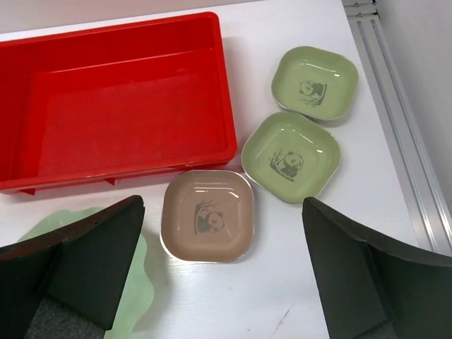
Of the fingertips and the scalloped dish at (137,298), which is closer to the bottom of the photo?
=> The scalloped dish at (137,298) is nearer the bottom of the photo than the fingertips.
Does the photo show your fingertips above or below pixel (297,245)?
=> The fingertips appear above pixel (297,245) in the photo.
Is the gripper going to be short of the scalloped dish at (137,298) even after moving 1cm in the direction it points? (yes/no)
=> yes
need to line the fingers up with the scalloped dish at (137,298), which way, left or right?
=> To grasp the scalloped dish at (137,298), the jaws have to slide left.
